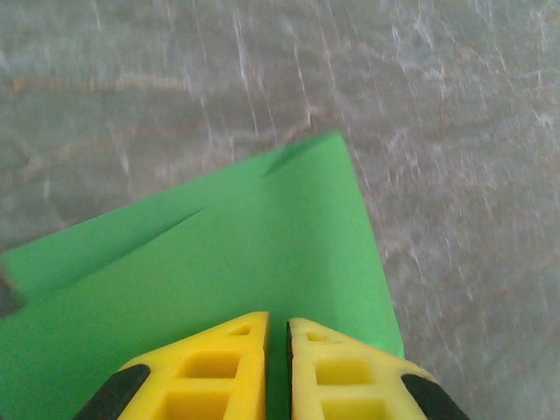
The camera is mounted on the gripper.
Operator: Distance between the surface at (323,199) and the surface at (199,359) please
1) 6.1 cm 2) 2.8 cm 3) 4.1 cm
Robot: 1) 6.1 cm
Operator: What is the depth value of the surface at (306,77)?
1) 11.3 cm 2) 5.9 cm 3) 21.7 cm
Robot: 1) 11.3 cm
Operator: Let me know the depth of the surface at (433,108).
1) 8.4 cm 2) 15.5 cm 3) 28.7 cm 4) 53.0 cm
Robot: 2) 15.5 cm
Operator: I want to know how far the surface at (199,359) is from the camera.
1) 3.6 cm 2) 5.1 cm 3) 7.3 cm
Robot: 3) 7.3 cm
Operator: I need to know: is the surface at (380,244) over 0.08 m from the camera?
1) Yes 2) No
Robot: 1) Yes
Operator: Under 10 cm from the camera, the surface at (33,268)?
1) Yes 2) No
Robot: 1) Yes
